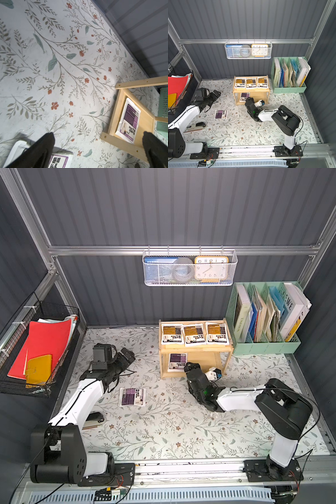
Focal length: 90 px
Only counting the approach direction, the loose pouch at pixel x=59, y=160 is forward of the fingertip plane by 4.5 cm.
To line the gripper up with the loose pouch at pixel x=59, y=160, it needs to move 7.9 cm to the left.
